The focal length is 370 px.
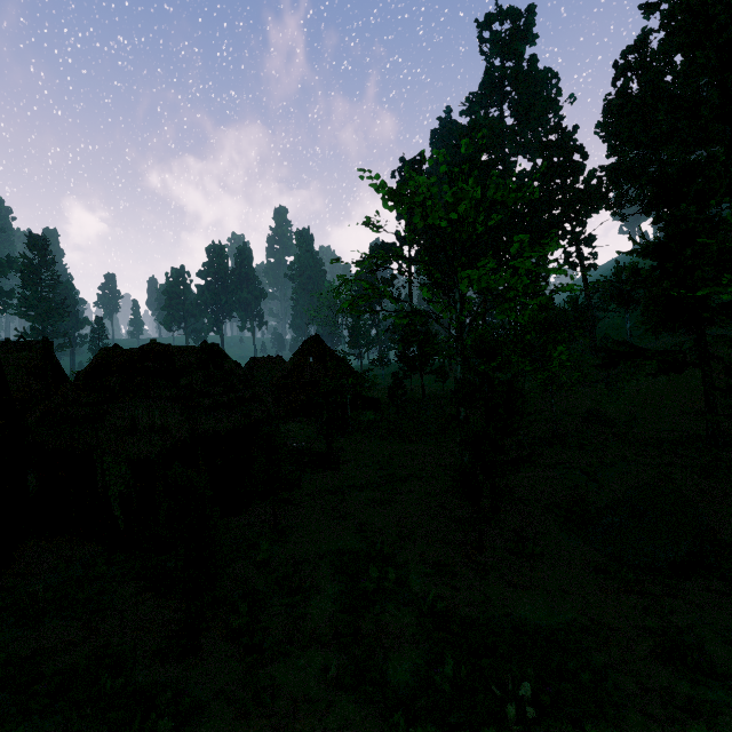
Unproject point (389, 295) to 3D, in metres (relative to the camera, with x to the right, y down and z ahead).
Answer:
(1.16, -3.49, 18.14)

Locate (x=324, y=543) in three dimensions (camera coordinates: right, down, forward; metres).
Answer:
(-1.30, 5.54, 11.39)

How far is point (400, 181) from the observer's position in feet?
206

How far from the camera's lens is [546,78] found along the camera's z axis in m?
57.8

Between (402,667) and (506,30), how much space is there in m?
90.5

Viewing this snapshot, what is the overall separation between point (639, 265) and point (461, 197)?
277ft

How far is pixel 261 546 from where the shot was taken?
10.6m

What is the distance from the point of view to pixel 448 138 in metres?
73.4

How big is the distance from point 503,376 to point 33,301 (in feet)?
300

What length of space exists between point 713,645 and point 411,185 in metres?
13.5

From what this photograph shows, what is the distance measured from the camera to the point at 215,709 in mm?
6090

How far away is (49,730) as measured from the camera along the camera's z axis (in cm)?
586

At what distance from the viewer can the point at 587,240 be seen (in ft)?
139

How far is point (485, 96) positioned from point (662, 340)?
53876 millimetres

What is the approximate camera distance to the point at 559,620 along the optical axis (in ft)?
24.7

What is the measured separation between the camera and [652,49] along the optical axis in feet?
114

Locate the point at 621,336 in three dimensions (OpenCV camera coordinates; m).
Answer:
(38.28, -4.37, 54.81)
